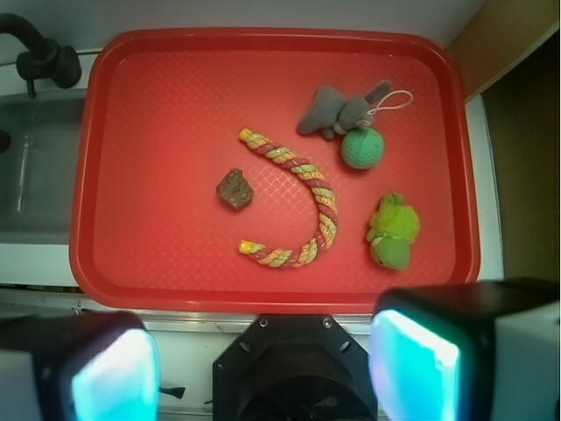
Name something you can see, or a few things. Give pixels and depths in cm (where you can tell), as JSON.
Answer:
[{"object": "multicolored rope", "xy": [326, 205]}, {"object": "green plush", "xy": [394, 230], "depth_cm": 26.9}]

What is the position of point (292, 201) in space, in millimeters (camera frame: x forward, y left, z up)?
(300, -27, 14)

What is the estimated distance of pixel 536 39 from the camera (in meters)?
0.199

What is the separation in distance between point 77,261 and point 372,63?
376 mm

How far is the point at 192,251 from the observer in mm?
291

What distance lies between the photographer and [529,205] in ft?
0.899

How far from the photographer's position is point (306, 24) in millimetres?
309

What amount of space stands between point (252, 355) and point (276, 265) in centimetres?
8.6

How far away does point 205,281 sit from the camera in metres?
0.289

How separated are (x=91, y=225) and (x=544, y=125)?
45.8cm

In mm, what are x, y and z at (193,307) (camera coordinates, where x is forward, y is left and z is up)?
(270, 69, -87)

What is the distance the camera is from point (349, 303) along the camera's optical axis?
27.6 cm

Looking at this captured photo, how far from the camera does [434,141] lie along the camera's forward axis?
0.313 meters

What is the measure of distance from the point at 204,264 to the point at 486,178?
0.329 metres

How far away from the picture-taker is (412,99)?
0.317 m
